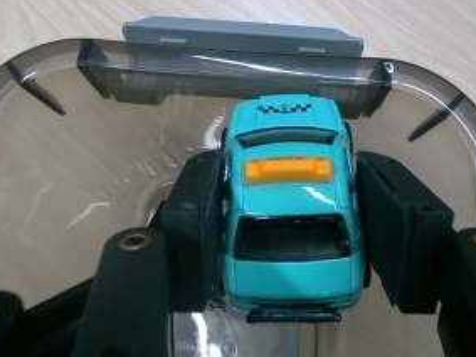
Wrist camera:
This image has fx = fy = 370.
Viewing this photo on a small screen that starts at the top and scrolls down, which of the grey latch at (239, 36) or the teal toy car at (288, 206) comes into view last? the teal toy car
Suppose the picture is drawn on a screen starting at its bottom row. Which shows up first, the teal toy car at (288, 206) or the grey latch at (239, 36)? the teal toy car
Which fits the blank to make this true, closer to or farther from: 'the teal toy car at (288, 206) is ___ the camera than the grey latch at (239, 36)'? closer to
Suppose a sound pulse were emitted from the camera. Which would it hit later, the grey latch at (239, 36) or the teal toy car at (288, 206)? the grey latch
